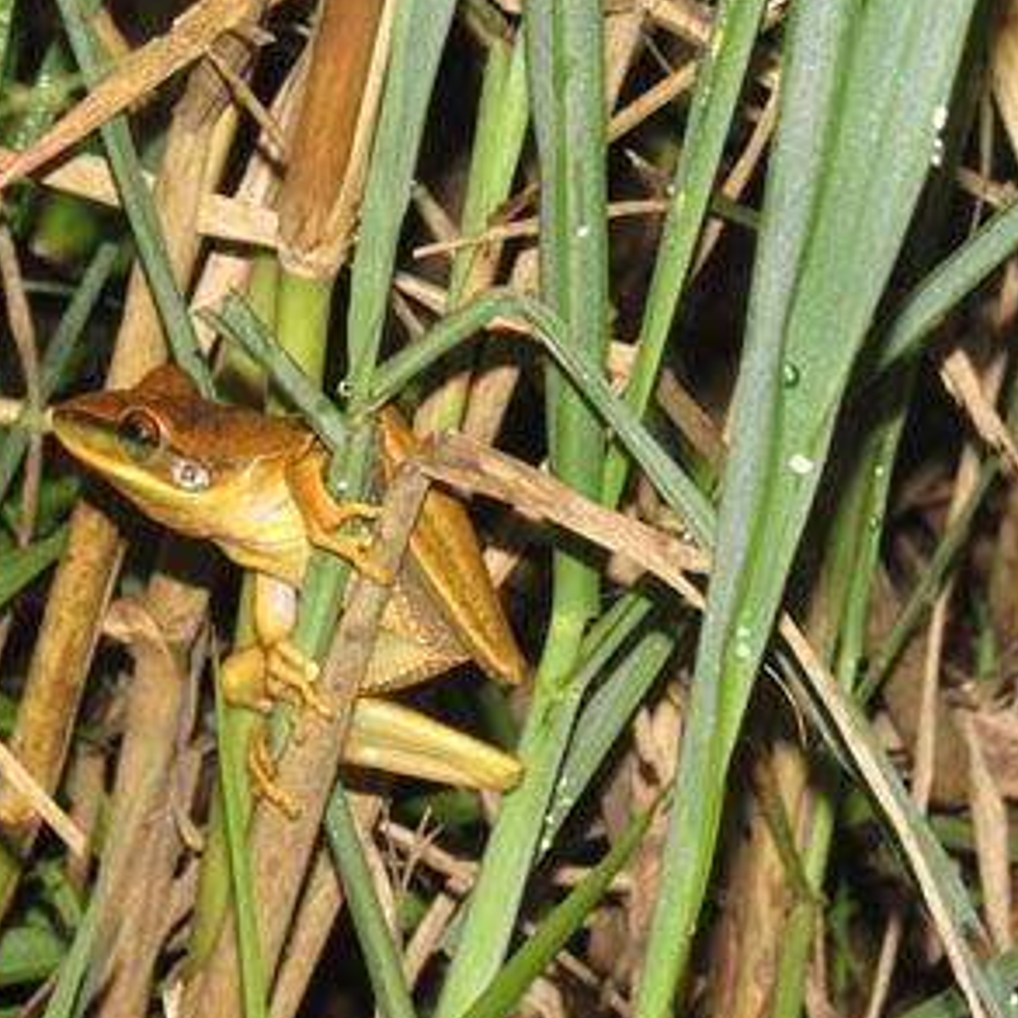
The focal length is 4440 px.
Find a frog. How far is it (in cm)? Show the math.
Pixel: (279, 543)
Endpoints: (112, 390), (522, 769)
Size in the image = sqrt((522 - 112)^2 + (769 - 390)^2) = 558 px
Physical size ≈ 5.2 cm
Depth = focal length * physical size / size in the image = 4440 * 5.2 / 558 = 41.4 cm
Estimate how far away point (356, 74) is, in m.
0.38
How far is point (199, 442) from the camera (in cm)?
40.7
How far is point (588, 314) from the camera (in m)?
0.37
